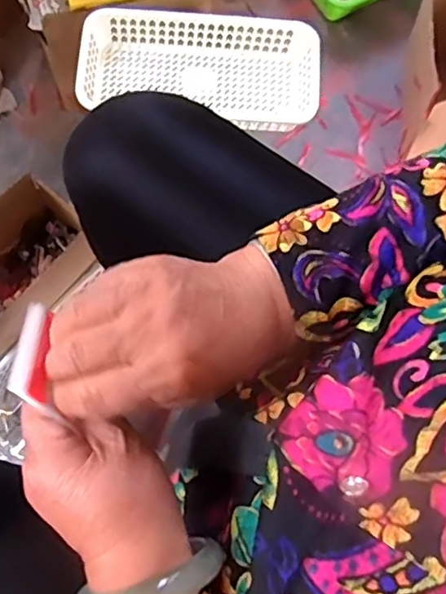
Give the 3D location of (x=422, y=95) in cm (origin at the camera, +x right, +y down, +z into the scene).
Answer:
(25.1, -26.1, 79.6)

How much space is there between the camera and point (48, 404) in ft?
0.955

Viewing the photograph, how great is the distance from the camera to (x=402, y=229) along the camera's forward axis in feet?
1.050

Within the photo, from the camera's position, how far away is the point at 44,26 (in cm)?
69.6

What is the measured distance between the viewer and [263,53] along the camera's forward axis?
0.721 metres

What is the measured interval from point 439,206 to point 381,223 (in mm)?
30

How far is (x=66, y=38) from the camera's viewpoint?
0.709m

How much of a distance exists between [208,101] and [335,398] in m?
0.531

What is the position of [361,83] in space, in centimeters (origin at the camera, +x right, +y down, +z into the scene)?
(21.2, -34.0, 96.6)

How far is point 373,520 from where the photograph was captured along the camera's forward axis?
0.218 meters

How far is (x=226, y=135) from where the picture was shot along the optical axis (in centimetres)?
45.4

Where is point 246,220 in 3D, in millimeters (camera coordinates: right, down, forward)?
(15, -57, 439)

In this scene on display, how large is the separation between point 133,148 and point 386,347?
0.256 m

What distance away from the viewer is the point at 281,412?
0.318 metres

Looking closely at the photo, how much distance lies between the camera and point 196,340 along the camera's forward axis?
276 mm
